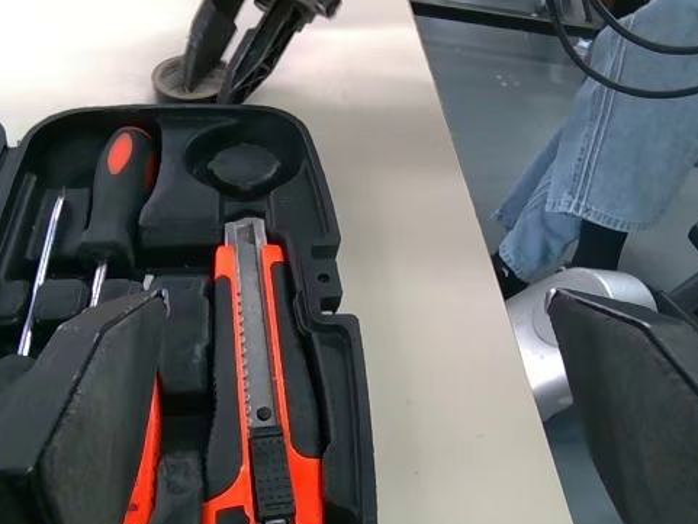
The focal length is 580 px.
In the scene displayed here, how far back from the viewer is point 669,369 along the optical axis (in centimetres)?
7.2

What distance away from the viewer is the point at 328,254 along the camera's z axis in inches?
9.51

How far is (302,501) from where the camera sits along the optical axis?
0.583 ft

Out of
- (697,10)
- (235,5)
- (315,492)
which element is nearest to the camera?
(315,492)

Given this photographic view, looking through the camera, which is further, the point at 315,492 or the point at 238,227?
the point at 238,227

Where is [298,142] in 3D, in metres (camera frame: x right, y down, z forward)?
(-0.026, -0.060, 0.290)

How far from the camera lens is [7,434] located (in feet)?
0.193

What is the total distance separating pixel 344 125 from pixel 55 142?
0.527 feet

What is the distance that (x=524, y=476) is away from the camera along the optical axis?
209 mm

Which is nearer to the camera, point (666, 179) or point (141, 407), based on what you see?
point (141, 407)

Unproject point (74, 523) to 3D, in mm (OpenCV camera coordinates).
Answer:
(-32, 30, 63)

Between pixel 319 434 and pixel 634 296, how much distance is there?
0.318m

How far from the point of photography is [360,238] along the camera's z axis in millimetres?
285

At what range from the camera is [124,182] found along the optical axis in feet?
0.844

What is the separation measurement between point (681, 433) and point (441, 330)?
182 mm

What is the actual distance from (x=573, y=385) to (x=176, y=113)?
0.849 ft

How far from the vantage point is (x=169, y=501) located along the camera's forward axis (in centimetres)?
17.2

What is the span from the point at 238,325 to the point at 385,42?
0.944 feet

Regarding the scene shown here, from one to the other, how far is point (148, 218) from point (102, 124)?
3.15 inches

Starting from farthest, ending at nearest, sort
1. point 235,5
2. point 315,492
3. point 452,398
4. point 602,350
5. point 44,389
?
point 235,5
point 452,398
point 315,492
point 602,350
point 44,389

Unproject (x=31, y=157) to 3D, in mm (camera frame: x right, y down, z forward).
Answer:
(-152, -50, 266)

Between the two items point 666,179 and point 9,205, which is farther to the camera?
point 666,179

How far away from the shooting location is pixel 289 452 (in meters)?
0.187
